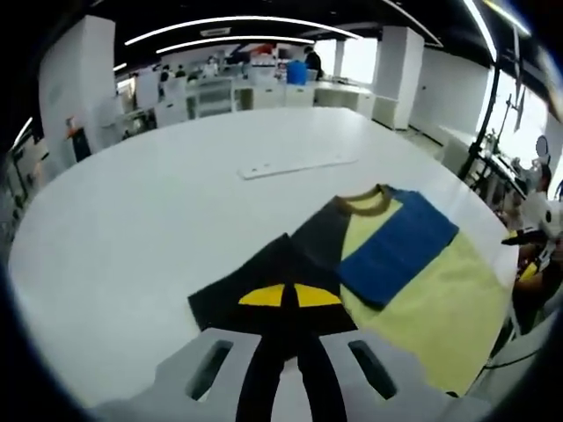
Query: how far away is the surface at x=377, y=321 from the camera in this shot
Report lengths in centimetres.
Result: ~17.9 centimetres
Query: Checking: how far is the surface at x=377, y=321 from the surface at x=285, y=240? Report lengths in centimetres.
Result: ~17.1 centimetres
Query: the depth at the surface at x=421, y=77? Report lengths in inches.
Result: ~112.3 inches
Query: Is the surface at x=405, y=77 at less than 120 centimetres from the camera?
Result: no
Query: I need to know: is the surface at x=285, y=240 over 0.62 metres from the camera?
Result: no
